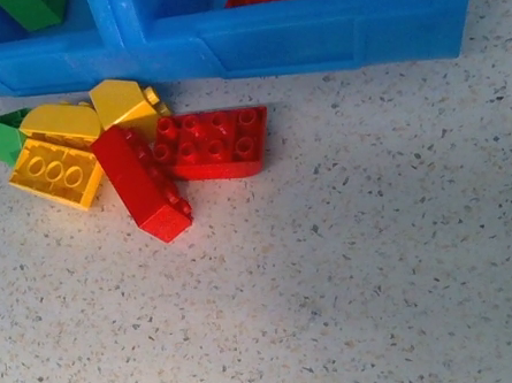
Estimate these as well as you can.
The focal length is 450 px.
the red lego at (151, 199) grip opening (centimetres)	2.4
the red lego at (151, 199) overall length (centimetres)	7.1
